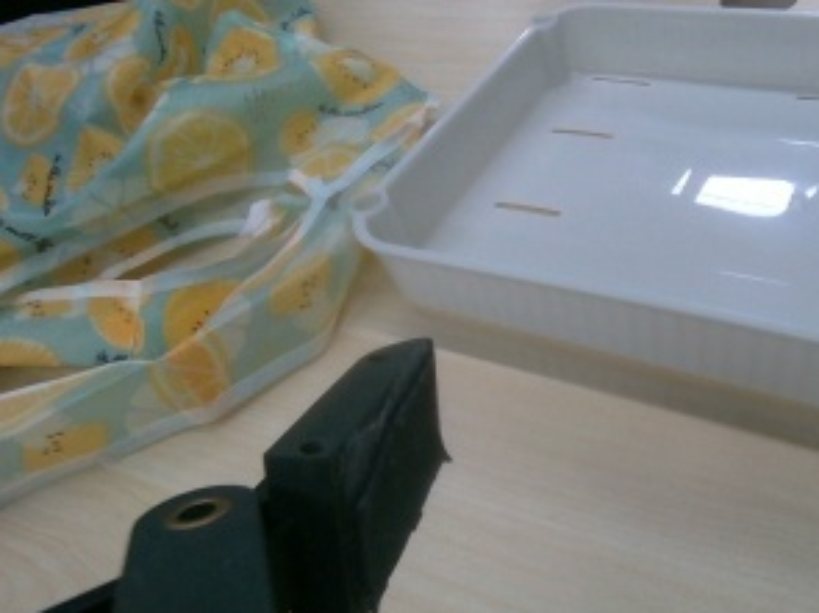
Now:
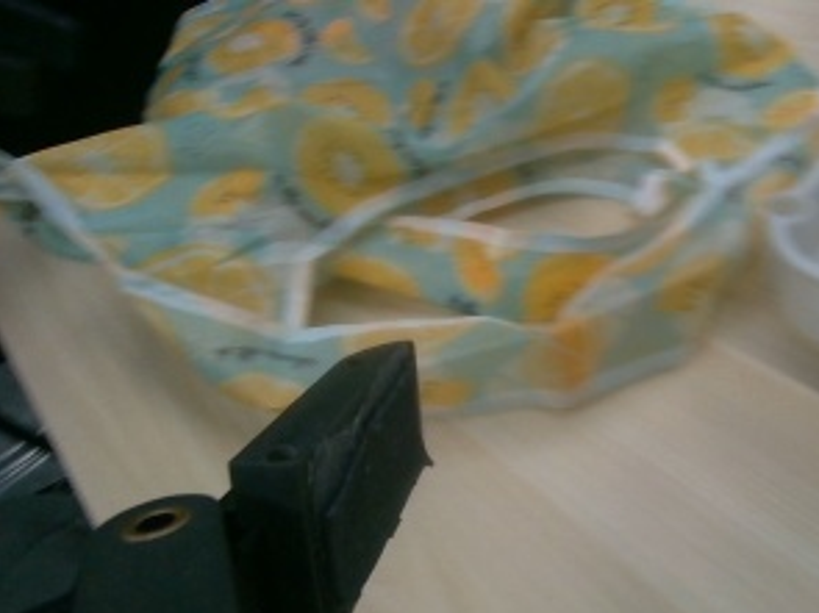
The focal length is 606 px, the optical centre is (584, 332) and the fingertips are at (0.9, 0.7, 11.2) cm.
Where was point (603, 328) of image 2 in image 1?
[222, 341]
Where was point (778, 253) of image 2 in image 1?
[359, 241]
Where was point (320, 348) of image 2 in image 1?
out of view
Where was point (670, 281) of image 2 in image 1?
[280, 286]
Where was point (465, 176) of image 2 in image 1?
[97, 240]
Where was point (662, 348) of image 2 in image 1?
[293, 345]
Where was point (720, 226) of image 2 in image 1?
[326, 231]
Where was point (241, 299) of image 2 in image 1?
out of view
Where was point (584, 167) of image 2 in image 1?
[229, 209]
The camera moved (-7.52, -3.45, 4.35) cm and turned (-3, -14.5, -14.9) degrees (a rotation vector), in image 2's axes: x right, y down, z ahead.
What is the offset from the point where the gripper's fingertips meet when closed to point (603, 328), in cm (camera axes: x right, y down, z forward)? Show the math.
Match in image 1: (222, 341)
Lens distortion: small
Corrected for the turn = (222, 341) rotated by (3, 14.5, 14.9) degrees = (416, 245)
Disparity in x = 416 − 603 = -187 px
Pixels from centre = 416 − 584 = -168 px
Depth = (focal length × move right − pixels from centre × move ahead) ÷ disparity = (606 × (-7.52) − (-168) × 4.35) ÷ (-187) = (-4557.12 − (-730.8)) ÷ (-187) = -3826.32 ÷ (-187) = 20.5 cm
Right of the camera = (x − centre x) × depth ÷ focal length = (603 − 584) × 20.5 ÷ 606 = 0.6 cm
Down from the camera = (y − centre y) × depth ÷ focal length = (328 − 332) × 20.5 ÷ 606 = -0.1 cm
From the fingertips = (right, down, depth) − fingertips = (0.6, -0.1, 20.5) − (0.9, 0.7, 11.2) = (-0.3, -0.8, 9.3) cm
Between the fingers? no
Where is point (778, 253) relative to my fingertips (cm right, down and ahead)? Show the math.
Match in image 1: (359, 241)
Lens distortion: small
Corrected for the turn = (359, 241) rotated by (3, 14.5, 14.9) degrees = (552, 181)
Disparity in x = 552 − 778 = -226 px
Pixels from centre = 552 − 584 = -32 px
Depth = (focal length × move right − pixels from centre × move ahead) ÷ disparity = (606 × (-7.52) − (-32) × 4.35) ÷ (-226) = (-4557.12 − (-139.2)) ÷ (-226) = -4417.92 ÷ (-226) = 19.5 cm
Right of the camera = (x − centre x) × depth ÷ focal length = (778 − 584) × 19.5 ÷ 606 = 6.2 cm
Down from the camera = (y − centre y) × depth ÷ focal length = (253 − 332) × 19.5 ÷ 606 = -2.5 cm
From the fingertips = (right, down, depth) − fingertips = (6.2, -2.5, 19.5) − (0.9, 0.7, 11.2) = (5.3, -3.2, 8.3) cm
Between the fingers? no
